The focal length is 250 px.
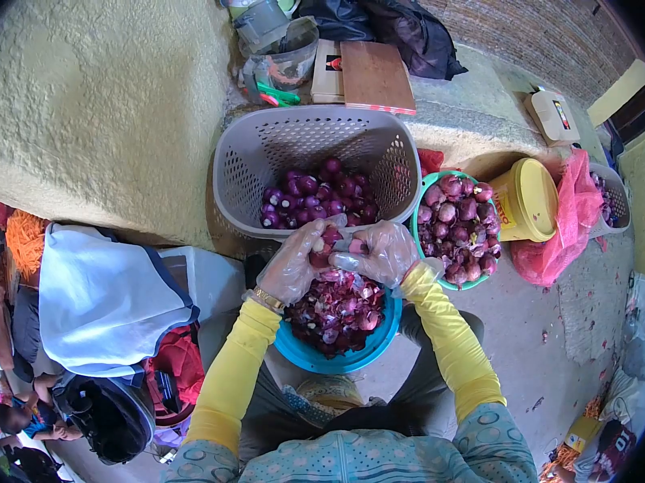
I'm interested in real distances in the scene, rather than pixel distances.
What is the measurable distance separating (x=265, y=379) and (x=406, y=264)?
1.033 ft

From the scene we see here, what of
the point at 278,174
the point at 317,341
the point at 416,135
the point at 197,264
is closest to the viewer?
the point at 197,264

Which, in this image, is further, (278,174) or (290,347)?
(278,174)

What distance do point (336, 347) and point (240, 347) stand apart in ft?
1.553

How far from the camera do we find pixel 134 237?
1.352 ft

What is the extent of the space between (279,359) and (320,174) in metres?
0.658

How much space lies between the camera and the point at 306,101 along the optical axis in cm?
60.4

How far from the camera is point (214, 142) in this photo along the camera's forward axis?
561 mm

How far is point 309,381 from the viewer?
739mm

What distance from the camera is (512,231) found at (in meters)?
0.704

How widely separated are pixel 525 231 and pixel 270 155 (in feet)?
2.806

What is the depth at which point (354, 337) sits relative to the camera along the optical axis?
73.2 centimetres

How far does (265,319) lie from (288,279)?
2.66 inches

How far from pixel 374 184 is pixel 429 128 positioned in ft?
0.894

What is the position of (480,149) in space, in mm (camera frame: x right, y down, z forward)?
(531, -306, 670)

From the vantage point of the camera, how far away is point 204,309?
0.494m

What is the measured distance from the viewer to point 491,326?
2.742 feet

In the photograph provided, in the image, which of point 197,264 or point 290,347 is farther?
point 290,347

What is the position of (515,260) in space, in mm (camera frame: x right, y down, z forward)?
(840, 81, 838)

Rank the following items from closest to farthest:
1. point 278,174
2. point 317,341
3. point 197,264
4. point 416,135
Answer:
1. point 197,264
2. point 416,135
3. point 317,341
4. point 278,174

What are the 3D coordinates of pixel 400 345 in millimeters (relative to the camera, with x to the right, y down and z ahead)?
(292, 381, 833)

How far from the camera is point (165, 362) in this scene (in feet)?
1.370

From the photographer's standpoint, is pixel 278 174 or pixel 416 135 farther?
pixel 278 174
